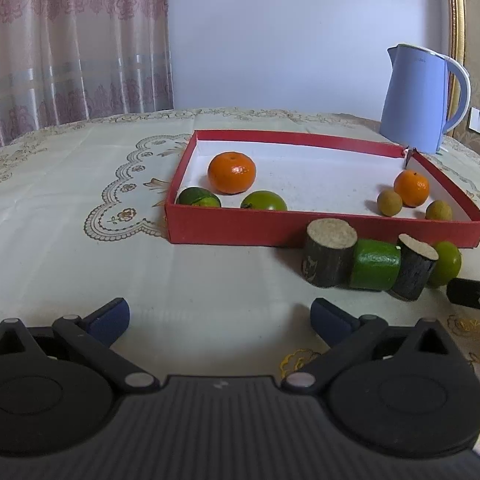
Suppose a laser rangefinder on the camera measures both. Which reflection returns sooner, the green lime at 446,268 or the small orange at 231,170?

the green lime

Suppose this picture is shown in an ordinary, unmirrored preview. Does the green fruit at 261,199 appear on the right or left side of the green lime?

left

If a depth cutoff kept only the closer of the green lime and the small orange at 231,170, would the green lime be kept?

yes

To move the view from the green lime over to the green fruit at 261,199, should the frame pan right or left?

left

